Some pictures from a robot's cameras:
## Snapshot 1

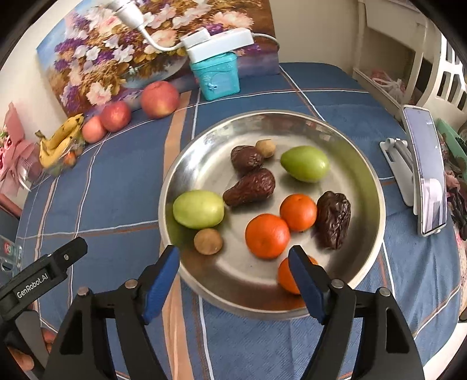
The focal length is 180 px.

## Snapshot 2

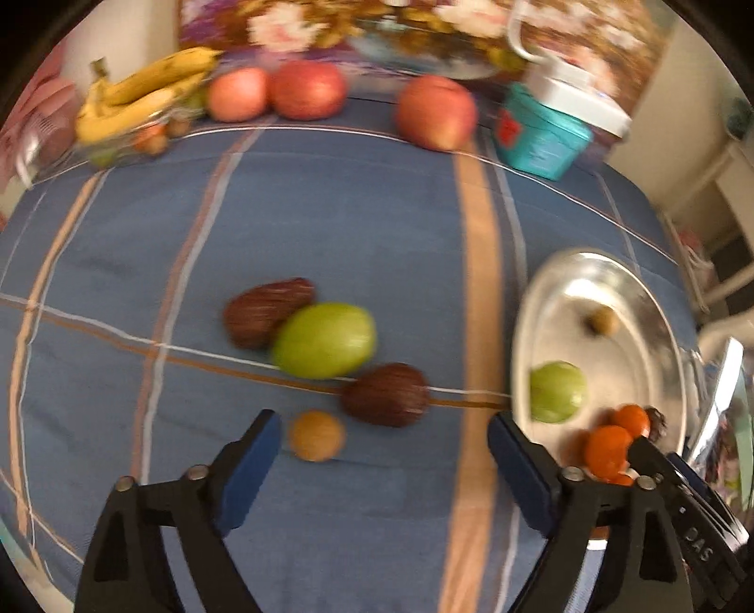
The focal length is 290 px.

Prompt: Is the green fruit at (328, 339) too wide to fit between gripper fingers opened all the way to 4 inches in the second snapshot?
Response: Nope.

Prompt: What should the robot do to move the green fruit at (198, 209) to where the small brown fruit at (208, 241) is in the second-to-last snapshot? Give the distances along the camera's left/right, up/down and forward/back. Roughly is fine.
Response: 0 inches to the right / 1 inch down / 0 inches back.

